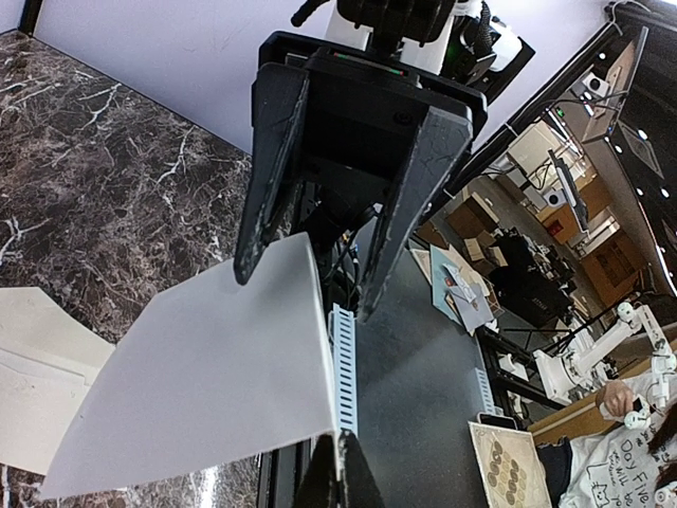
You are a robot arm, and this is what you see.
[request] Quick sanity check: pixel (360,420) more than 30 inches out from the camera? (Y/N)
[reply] N
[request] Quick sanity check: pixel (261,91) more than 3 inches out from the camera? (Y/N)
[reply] Y
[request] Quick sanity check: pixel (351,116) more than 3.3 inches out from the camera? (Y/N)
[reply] Y
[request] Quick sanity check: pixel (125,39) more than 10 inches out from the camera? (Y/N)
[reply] Y
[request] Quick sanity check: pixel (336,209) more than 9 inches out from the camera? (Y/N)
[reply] Y
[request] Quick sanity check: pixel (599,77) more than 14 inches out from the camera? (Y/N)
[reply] Y
